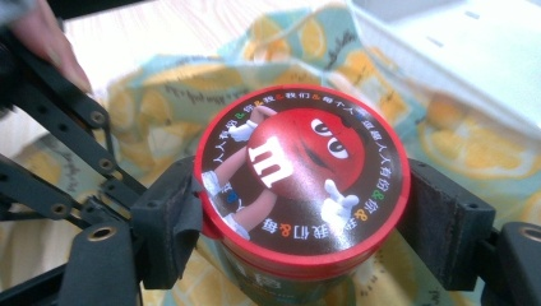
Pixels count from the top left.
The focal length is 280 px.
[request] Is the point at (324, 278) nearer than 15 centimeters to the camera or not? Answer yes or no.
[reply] yes
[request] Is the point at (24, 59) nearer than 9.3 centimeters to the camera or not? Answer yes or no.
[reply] no
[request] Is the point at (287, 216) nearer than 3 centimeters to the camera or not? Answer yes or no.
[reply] no
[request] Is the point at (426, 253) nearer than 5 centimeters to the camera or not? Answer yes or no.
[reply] no
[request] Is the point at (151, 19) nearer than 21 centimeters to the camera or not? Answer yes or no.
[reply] no
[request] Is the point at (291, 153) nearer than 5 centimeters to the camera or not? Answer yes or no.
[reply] no
